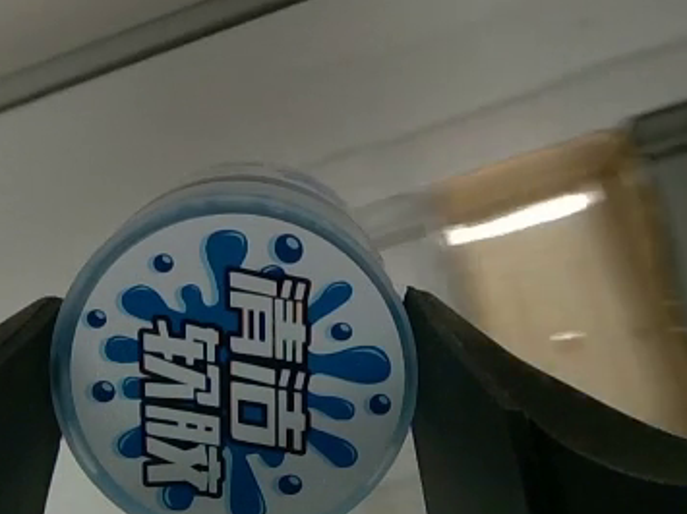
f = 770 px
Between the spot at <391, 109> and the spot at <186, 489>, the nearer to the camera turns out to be the spot at <186, 489>.
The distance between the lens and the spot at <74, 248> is 0.417 m.
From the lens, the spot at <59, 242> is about 0.418 m away.
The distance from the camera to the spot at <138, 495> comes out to 0.134 m.
